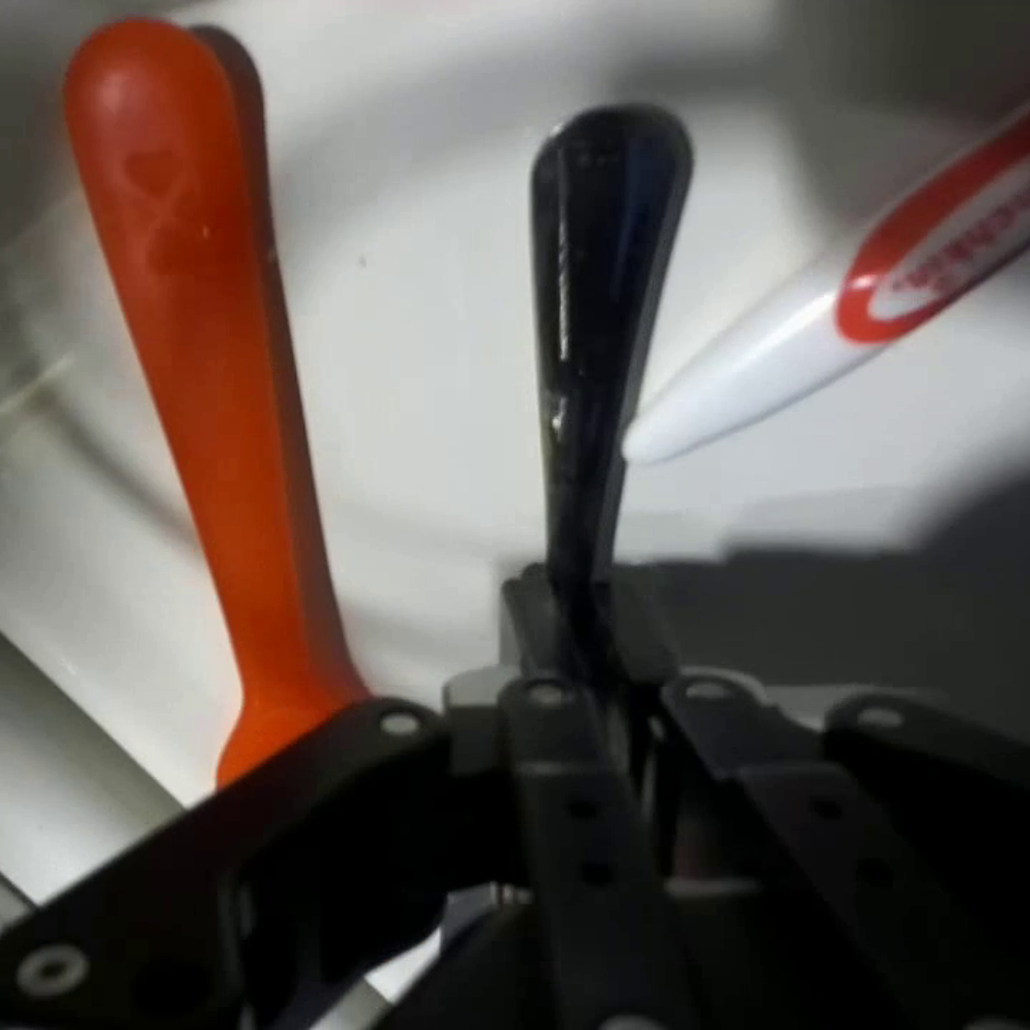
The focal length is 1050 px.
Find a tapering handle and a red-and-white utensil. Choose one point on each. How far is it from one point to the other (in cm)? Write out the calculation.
Tapering handle: at (610, 258), depth ≈ 14.3 cm
Red-and-white utensil: at (999, 219), depth ≈ 13.2 cm
Offset across the image ≈ 4.6 cm
Depth offset = 14.3 − 13.2 = 1.1 cm
Total distance = √(offset across the image² + depth offset²) = √(4.6² + 1.1²) = 4.7 cm
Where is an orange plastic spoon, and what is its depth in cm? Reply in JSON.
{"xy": [200, 352], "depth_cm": 15.4}
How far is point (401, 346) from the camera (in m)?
0.16
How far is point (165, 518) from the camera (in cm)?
17.9
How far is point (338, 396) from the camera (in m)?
0.16
